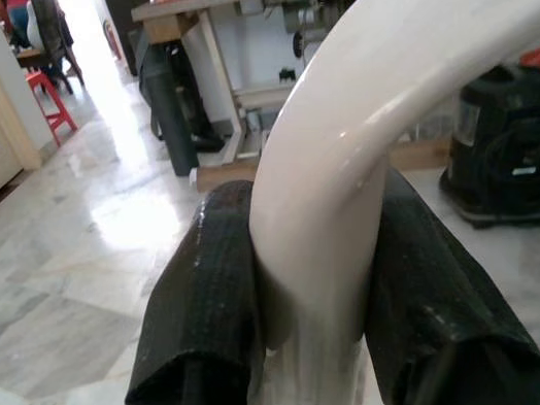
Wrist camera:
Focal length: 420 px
Q: Give the depth of the surface at (519,117) relative to the camera.
A: The distance between the lens and the surface at (519,117) is 1039 mm.
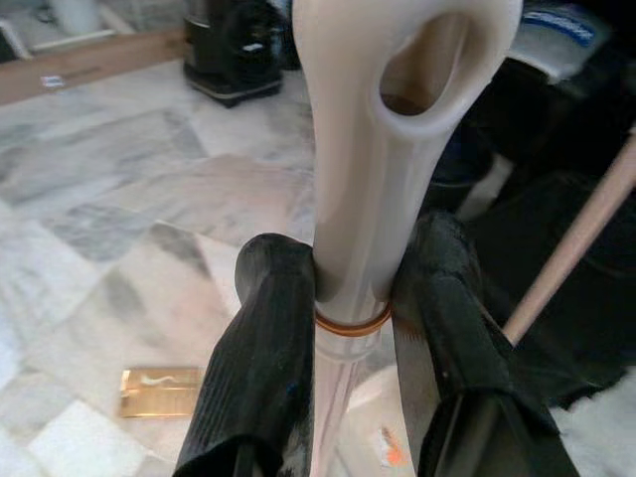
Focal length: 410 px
Q: Give the depth of the surface at (381,431) relative to the camera.
A: The distance between the lens and the surface at (381,431) is 785 mm.
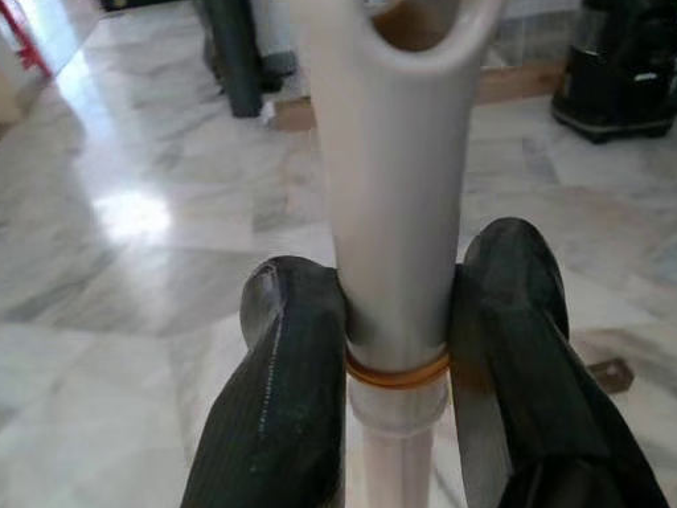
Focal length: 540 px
Q: Give the depth of the surface at (368,232) relative to the camera.
A: The distance between the lens and the surface at (368,232) is 81 mm.
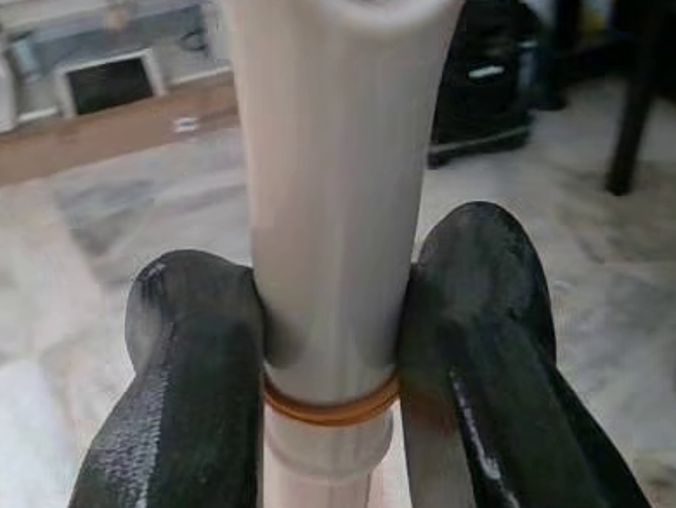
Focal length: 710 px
Q: Give the depth of the surface at (437,19) relative to the camera.
A: The distance between the lens and the surface at (437,19) is 72 mm.
